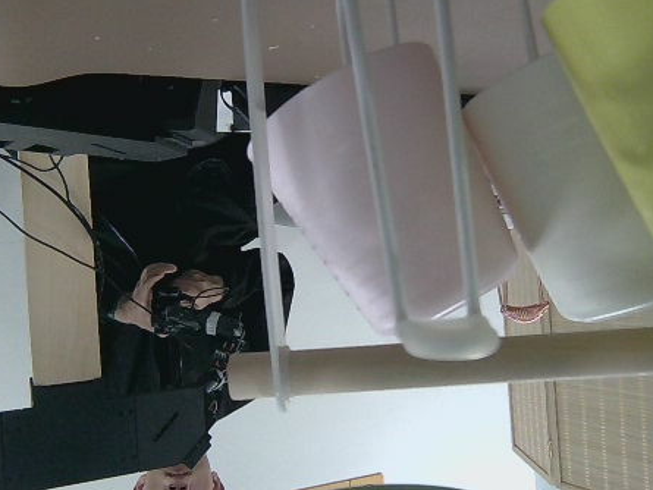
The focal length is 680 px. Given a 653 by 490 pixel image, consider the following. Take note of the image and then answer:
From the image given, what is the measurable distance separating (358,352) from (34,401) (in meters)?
0.915

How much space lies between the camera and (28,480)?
3.177ft

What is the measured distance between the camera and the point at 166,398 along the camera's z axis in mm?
1061

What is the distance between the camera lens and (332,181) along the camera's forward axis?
0.218 m

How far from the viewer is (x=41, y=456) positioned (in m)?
0.978

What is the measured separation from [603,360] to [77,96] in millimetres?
432

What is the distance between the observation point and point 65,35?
1.281 ft

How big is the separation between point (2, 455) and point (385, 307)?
0.917m

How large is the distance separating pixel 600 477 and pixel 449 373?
6.107 ft

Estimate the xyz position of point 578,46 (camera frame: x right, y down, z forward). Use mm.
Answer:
(53, -42, 144)

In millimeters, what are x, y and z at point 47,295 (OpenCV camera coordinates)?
(-406, 74, 999)

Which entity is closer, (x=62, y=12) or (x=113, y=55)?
(x=62, y=12)

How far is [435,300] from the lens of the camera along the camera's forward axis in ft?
0.715

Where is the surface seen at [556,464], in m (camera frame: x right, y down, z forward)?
(0.671, 0.640, 1.964)

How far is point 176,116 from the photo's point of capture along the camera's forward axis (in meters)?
0.532

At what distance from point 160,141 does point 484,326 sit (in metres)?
0.440

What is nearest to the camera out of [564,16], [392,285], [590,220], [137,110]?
[564,16]

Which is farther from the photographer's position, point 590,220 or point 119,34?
point 119,34

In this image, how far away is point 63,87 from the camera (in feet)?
1.642

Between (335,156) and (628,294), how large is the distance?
101 mm

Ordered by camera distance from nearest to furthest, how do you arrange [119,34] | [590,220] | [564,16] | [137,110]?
[564,16] → [590,220] → [119,34] → [137,110]

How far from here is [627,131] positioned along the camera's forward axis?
142 millimetres

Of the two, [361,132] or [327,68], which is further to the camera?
[327,68]
